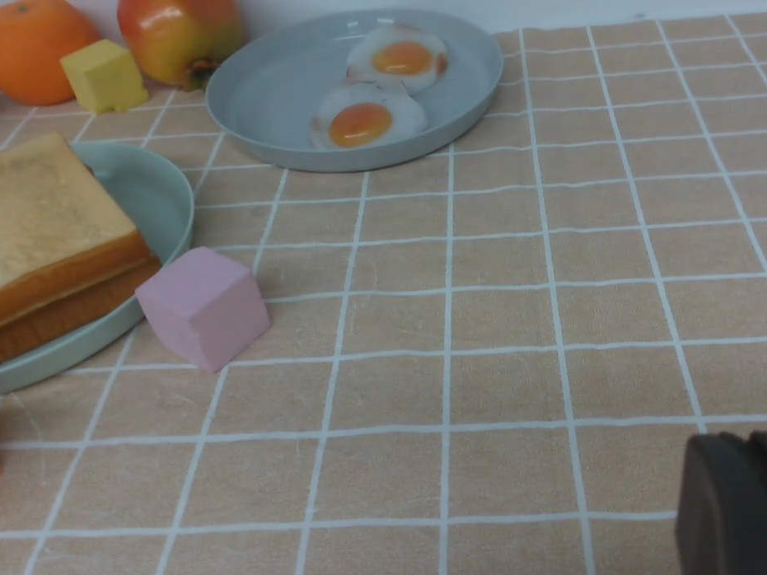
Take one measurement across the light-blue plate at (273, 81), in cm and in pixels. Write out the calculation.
Actual span ≈ 18.4 cm
Edges: (208, 108), (500, 74)
Span in pixels = √((500 − 208)² + (108 − 74)²) = 294 px
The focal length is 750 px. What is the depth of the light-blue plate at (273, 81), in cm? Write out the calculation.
Distance from the camera = focal length × actual span / span in pixels = 750 × 18.4 / 294 = 46.9 cm
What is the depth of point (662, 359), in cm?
30.5
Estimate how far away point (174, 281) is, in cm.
31.2
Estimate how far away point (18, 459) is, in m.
0.296
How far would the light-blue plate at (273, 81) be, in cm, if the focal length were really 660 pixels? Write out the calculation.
Distance from the camera = focal length × actual span / span in pixels = 660 × 18.4 / 294 = 41.3 cm
